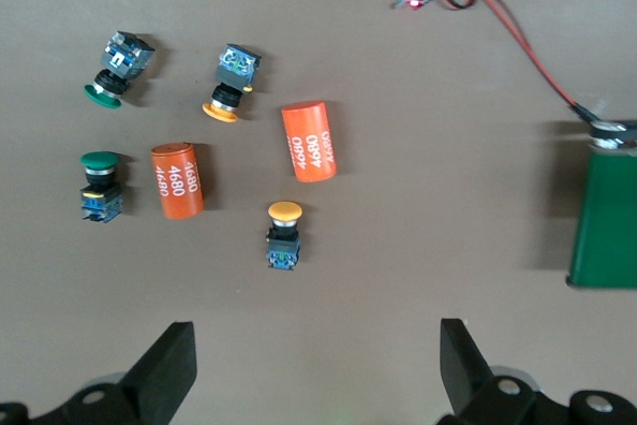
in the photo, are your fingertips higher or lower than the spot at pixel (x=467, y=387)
higher
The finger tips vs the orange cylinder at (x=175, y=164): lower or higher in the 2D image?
lower
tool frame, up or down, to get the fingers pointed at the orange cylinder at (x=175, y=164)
up
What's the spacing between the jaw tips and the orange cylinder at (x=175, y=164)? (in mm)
349
